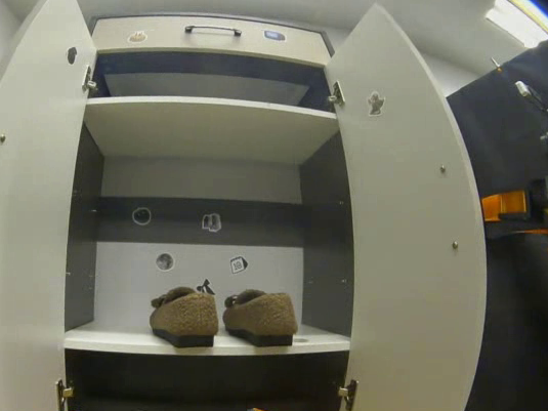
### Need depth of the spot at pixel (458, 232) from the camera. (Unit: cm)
Somewhere near 31.3 cm.

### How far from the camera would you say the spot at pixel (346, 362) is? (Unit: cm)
46.8 cm from the camera.

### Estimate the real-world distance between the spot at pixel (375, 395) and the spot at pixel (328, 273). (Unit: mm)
326 mm

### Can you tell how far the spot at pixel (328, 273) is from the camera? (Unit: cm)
It's 66.7 cm away.

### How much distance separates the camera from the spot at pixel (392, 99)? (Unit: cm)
The spot at pixel (392, 99) sits about 43.5 cm away.

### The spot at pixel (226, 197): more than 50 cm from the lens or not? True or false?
true

